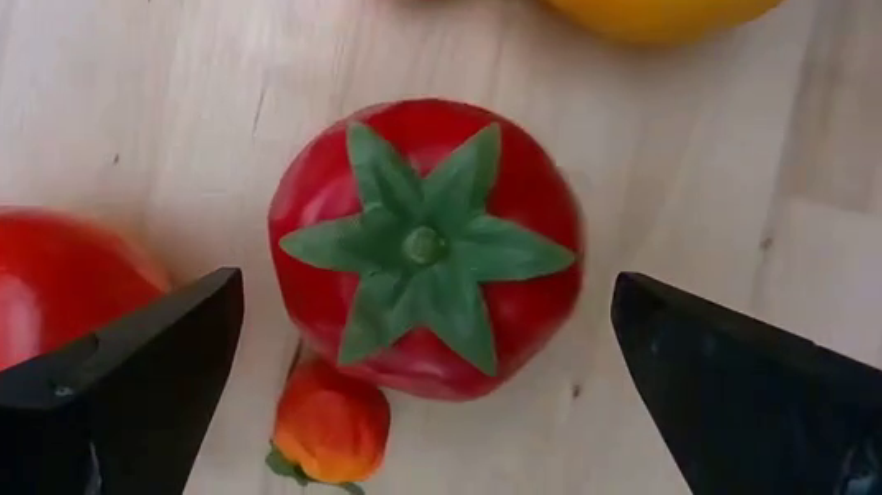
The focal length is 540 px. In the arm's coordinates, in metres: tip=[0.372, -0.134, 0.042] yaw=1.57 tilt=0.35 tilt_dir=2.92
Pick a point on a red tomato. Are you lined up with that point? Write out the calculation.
Red tomato: pixel (425, 249)
Going straight down, the gripper lands at: (412, 297)
Error right in the picture ≈ -0.001 m
Error up in the picture ≈ 0.011 m
Picture right, in the arm's axes = (cos(yaw), sin(yaw)) = (cos(1.57), sin(1.57)) = (0.001, 1.000)
Picture up, in the arm's axes = (-sin(yaw), cos(yaw)) = (-1.000, 0.001)
Move = error right · picture right + error up · picture up = -0.001 · (0.001, 1.000) + 0.011 · (-1.000, 0.001) = (-0.011, -0.001) m
New position = tip + move = (0.372, -0.134) + (-0.011, -0.001) = (0.361, -0.135) m
Distance to move = √((-0.011)² + (-0.001)²) = 0.011 m
Lined up (within 0.02 m)? 0.011 < 0.02, so yes
